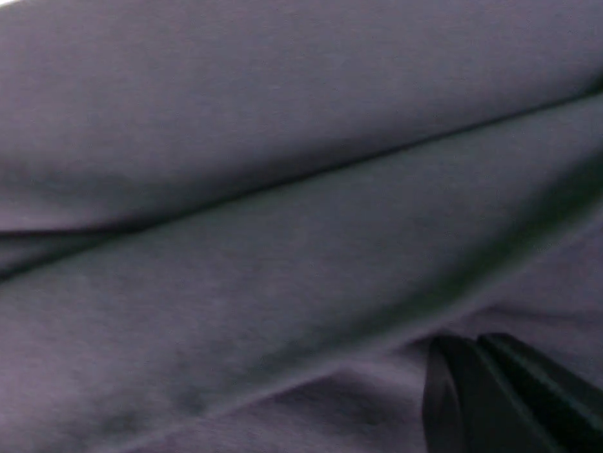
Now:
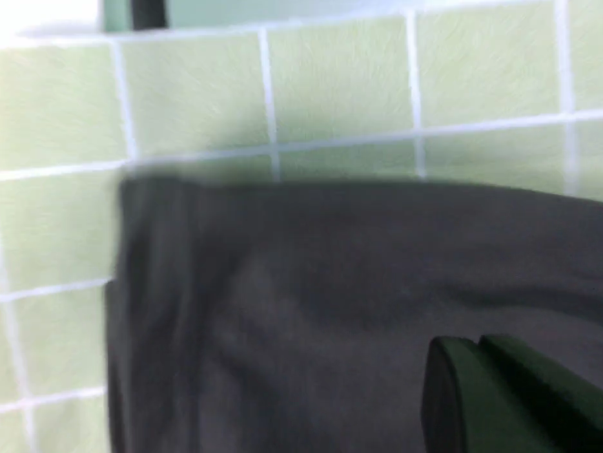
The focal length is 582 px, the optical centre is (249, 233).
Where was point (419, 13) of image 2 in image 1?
out of view
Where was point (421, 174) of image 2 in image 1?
out of view
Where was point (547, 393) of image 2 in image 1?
on the gripper
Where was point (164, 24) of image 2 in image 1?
out of view
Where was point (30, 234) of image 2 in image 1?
out of view
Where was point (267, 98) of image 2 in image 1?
out of view
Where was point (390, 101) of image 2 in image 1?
out of view
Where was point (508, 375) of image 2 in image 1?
on the gripper
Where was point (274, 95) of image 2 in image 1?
out of view
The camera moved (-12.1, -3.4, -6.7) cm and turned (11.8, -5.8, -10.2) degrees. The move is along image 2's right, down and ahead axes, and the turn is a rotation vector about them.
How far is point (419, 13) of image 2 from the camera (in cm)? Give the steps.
In image 1: out of view, so can't triangulate
Depth ~ 19.0 cm
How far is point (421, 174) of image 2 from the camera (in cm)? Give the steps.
In image 1: out of view, so can't triangulate
Depth ~ 19.6 cm
